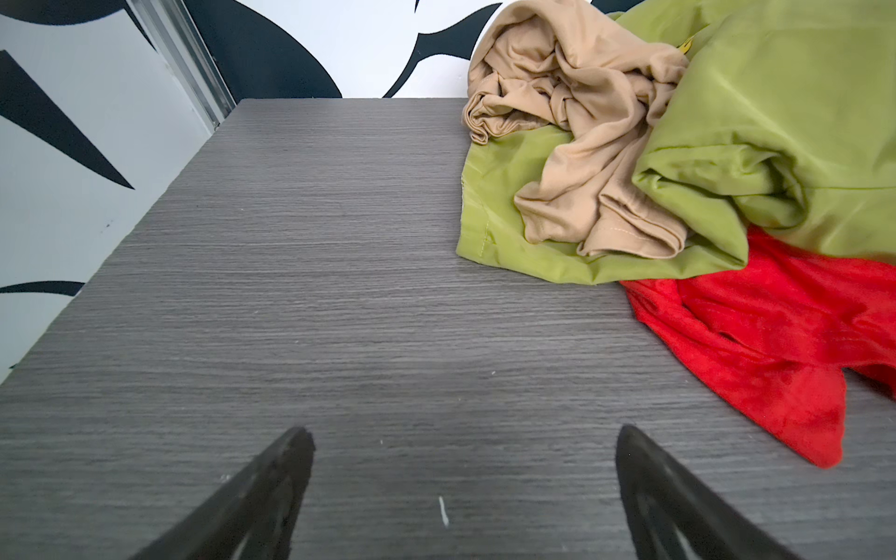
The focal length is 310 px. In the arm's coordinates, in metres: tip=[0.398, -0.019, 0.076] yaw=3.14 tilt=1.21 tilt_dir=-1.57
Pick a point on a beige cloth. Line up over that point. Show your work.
Beige cloth: pixel (561, 68)
Spot straight below the gripper: (457, 491)
Error right in the image: about 0.091 m
Error up in the image: about 0.267 m
Image right, in the arm's axes = (cos(yaw), sin(yaw)) = (cos(3.14), sin(3.14)) = (-1.000, 0.002)
Image up, in the arm's axes = (-sin(yaw), cos(yaw)) = (-0.002, -1.000)
Move = error right * image right + error up * image up = 0.091 * (-1.000, 0.002) + 0.267 * (-0.002, -1.000) = (-0.092, -0.267) m
Target = tip + move = (0.398, -0.019) + (-0.092, -0.267) = (0.306, -0.286) m
Length of the move = sqrt((-0.092)^2 + (-0.267)^2) = 0.282 m
Lined up before moving (within 0.02 m)? 0.282 >= 0.02, so no
